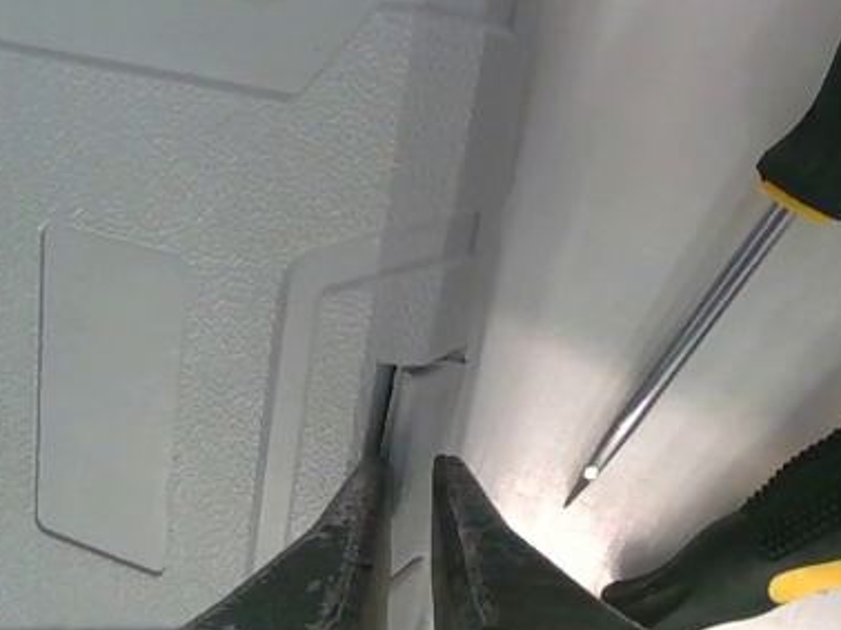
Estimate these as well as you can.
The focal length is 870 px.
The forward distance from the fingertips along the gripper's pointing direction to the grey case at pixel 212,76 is 1.8 in.
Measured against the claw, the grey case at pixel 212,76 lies left.
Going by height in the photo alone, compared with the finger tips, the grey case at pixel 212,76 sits higher.
